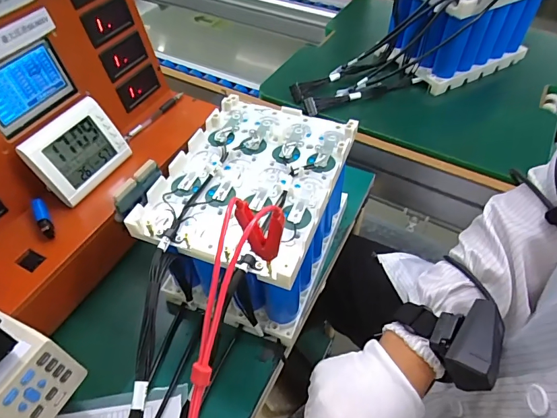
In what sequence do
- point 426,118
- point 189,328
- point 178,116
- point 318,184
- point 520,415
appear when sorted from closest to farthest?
point 520,415 → point 318,184 → point 189,328 → point 178,116 → point 426,118

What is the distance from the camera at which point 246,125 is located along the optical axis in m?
0.503

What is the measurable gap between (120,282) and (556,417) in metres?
0.491

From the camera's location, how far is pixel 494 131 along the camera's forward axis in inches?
27.81

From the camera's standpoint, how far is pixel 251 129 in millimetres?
496

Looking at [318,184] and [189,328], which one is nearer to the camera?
[318,184]

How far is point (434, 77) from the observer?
726mm

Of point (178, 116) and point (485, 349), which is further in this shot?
point (178, 116)

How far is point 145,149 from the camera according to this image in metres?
0.573

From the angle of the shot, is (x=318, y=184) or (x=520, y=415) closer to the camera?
(x=520, y=415)

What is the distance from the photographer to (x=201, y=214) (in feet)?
1.347

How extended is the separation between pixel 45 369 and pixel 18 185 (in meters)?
0.236

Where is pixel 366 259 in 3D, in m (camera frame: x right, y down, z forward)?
(0.140, 0.081, 0.641)

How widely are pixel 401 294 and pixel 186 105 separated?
0.437 metres

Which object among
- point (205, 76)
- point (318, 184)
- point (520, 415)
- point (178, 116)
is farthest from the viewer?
point (205, 76)

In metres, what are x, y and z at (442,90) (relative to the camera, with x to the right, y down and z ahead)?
(0.301, -0.218, 0.736)

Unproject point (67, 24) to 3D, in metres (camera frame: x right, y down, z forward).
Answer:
(-0.257, -0.225, 0.487)

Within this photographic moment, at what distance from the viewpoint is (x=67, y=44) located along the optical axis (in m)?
0.496

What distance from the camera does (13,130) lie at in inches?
18.48

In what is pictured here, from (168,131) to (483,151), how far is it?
0.541 m

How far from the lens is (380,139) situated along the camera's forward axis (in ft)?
2.166

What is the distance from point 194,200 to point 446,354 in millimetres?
276

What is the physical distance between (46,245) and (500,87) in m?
0.866
